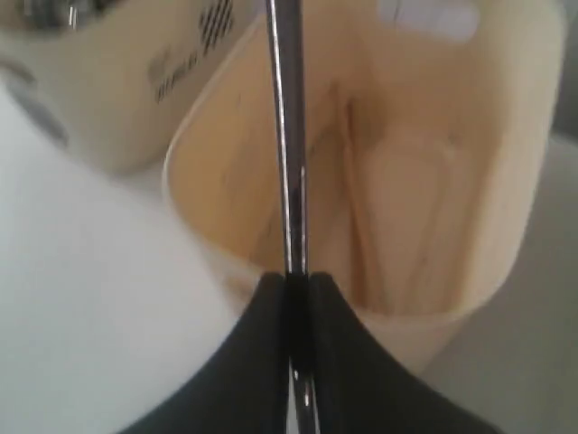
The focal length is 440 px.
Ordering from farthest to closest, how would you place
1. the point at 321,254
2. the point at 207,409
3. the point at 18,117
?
the point at 18,117 → the point at 321,254 → the point at 207,409

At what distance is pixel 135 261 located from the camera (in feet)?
1.359

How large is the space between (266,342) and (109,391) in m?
0.308

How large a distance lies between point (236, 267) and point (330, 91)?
0.261 m

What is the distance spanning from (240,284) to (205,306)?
151 mm

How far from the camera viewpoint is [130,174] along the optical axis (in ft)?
1.477

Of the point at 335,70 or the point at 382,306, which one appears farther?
the point at 335,70

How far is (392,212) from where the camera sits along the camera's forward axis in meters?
0.410

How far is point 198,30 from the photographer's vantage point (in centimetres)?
40.5

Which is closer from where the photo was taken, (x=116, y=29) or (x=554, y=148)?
(x=116, y=29)

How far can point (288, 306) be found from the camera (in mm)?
103

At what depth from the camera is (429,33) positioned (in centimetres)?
36.3

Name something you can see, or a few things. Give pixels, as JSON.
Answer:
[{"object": "triangle bin", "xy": [506, 270]}, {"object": "steel spoon", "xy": [287, 136]}]

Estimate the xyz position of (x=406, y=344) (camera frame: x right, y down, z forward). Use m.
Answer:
(0.056, 0.069, 0.211)

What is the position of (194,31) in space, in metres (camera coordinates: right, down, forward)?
(-0.084, -0.150, 0.402)

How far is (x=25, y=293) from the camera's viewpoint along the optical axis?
0.400 meters

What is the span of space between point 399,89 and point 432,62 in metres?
0.044

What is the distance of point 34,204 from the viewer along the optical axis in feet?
1.534
